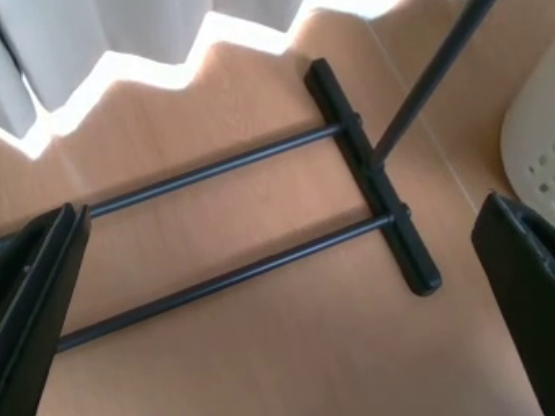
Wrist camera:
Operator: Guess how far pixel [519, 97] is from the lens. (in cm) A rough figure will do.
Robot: 85
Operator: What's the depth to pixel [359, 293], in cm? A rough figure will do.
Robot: 78
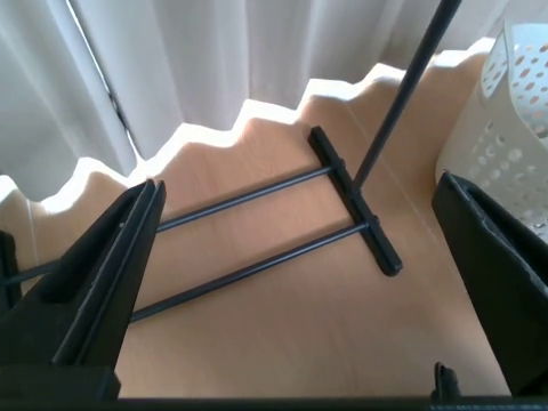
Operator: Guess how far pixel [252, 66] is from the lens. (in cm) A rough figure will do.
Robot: 87
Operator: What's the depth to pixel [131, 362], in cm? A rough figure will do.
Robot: 72
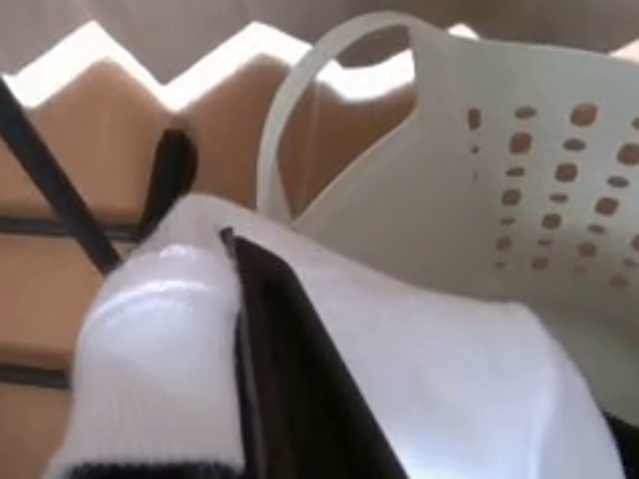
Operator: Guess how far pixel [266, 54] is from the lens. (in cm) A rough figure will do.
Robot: 100
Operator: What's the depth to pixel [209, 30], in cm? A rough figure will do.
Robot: 93
